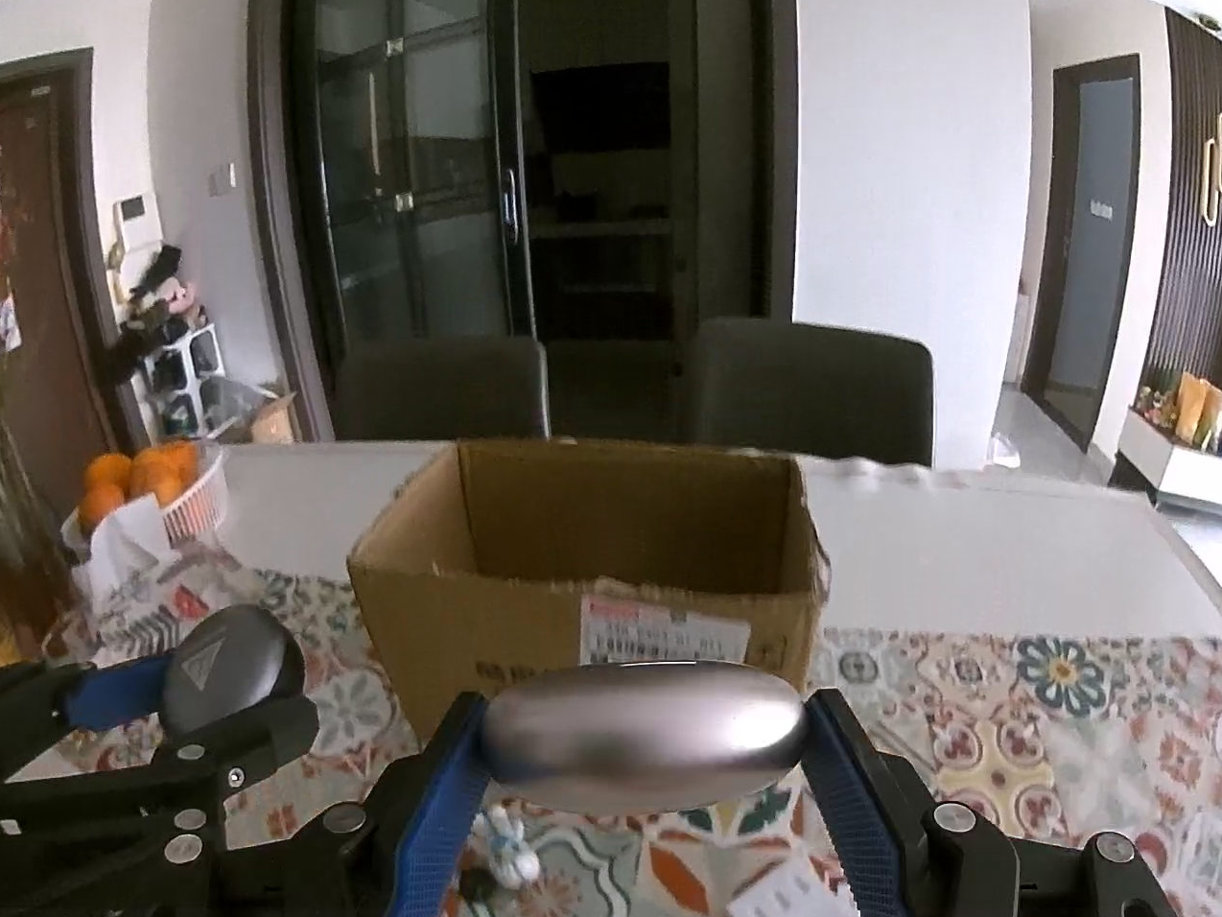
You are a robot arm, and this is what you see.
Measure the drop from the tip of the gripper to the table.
I'd estimate 21.5cm.
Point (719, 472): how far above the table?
It's 14.1cm up.
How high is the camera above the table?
It's 32.0cm up.
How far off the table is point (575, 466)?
It's 13.9cm up.
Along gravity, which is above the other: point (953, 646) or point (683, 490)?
Point (683, 490) is higher.
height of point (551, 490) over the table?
It's 12.0cm up.
